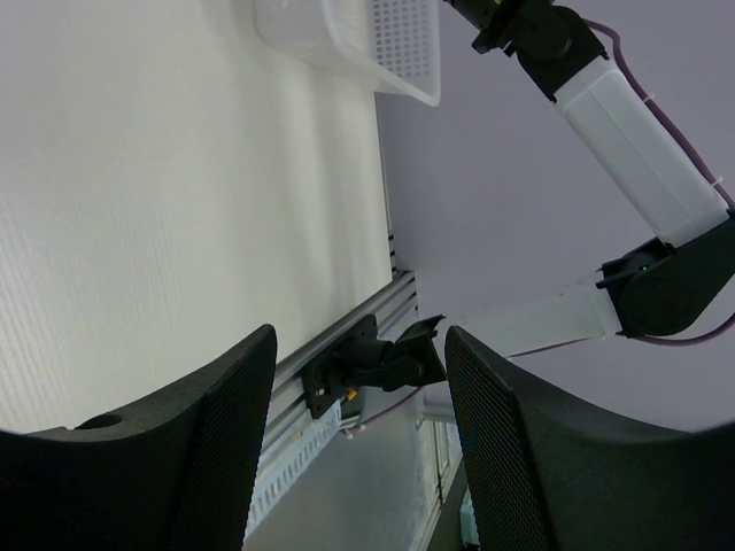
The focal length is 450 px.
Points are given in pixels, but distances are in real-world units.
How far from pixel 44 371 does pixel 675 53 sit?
0.814 m

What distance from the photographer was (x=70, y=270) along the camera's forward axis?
28.7 cm

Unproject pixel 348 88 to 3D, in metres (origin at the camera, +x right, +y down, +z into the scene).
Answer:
(-0.028, -0.268, 0.637)

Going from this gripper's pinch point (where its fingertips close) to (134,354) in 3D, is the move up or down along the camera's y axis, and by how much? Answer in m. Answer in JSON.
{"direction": "down", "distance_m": 0.038}

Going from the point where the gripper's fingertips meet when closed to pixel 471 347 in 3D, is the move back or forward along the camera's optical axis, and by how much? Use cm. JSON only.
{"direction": "back", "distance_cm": 2.7}

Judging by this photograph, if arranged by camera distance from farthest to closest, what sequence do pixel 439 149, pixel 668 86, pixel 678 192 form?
1. pixel 439 149
2. pixel 668 86
3. pixel 678 192

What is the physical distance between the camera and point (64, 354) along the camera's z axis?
285mm

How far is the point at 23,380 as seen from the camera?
0.863ft

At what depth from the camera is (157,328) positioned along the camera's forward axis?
0.349 metres

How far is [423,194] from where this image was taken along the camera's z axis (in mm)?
834

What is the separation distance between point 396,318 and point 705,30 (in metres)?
0.612

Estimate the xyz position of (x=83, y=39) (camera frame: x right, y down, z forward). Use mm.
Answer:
(-188, -157, 294)

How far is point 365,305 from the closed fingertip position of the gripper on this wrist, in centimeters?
54.3

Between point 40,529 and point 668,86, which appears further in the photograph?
point 668,86

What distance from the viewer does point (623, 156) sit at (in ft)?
1.278

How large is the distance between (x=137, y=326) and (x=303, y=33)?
0.301 metres

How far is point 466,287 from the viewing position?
33.73 inches

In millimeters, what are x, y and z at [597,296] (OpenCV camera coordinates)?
(221, 18, 433)

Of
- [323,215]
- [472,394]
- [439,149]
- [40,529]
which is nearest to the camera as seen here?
[40,529]

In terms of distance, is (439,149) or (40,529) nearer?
(40,529)

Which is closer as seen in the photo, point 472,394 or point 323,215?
point 472,394

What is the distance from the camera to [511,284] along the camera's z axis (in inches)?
32.27

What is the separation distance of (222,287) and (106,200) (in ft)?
0.425

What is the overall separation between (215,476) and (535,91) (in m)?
0.767

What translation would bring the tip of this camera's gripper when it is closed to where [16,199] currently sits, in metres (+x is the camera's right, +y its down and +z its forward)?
(-0.202, -0.064, 0.110)

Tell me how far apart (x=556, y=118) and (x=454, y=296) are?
357 mm

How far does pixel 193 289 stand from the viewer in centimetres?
38.2
